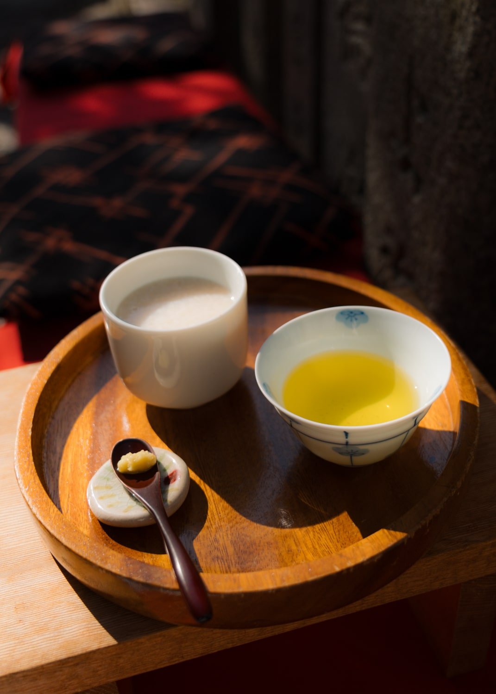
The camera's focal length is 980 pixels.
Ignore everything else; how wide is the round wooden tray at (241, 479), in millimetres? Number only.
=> 255
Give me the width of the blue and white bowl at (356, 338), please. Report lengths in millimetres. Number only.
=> 115
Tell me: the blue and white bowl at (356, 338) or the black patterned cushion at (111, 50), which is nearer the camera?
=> blue and white bowl
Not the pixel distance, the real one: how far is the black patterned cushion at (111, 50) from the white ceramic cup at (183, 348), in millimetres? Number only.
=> 973
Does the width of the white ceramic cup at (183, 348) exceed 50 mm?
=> Yes.
